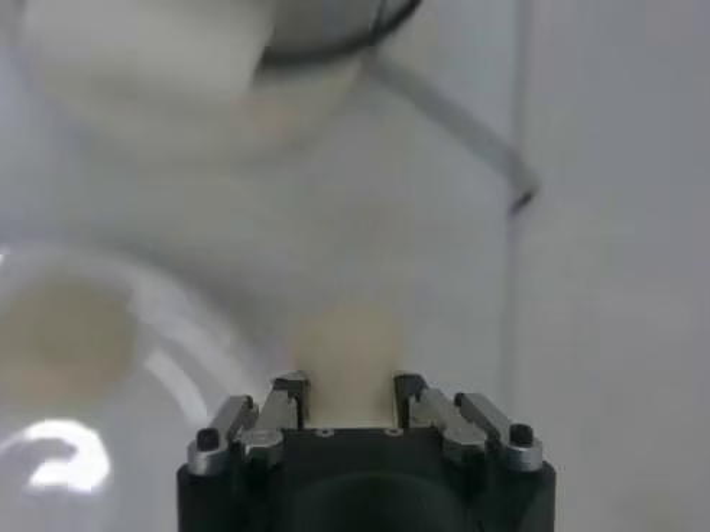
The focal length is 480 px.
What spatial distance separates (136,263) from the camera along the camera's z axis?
30.4cm

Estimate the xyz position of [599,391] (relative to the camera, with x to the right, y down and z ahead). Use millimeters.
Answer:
(179, 92, 357)

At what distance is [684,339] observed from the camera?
317mm

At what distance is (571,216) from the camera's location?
16.15 inches

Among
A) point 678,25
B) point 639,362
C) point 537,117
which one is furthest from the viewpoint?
point 537,117

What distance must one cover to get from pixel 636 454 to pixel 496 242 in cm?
19.2

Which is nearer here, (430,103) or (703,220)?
(703,220)

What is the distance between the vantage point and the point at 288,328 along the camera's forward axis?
346 mm

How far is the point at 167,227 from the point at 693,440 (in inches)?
14.22

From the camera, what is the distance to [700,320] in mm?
316

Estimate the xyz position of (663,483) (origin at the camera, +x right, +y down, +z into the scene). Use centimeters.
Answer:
(19.1, 13.6, 30.4)

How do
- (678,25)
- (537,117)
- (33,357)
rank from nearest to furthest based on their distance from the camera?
(33,357) < (678,25) < (537,117)

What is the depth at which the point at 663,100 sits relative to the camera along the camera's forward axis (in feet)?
1.197

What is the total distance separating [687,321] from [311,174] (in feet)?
0.908

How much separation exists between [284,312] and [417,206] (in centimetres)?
14.6

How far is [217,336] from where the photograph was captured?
1.061ft

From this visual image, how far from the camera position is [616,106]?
15.37 inches

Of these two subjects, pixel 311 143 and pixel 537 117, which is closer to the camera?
pixel 311 143

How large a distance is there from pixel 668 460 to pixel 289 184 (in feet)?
1.024

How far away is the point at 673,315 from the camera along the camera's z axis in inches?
12.78

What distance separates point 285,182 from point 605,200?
0.248m

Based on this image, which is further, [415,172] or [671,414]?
[415,172]

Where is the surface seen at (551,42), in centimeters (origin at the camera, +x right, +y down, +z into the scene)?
(18.6, -21.2, 46.6)
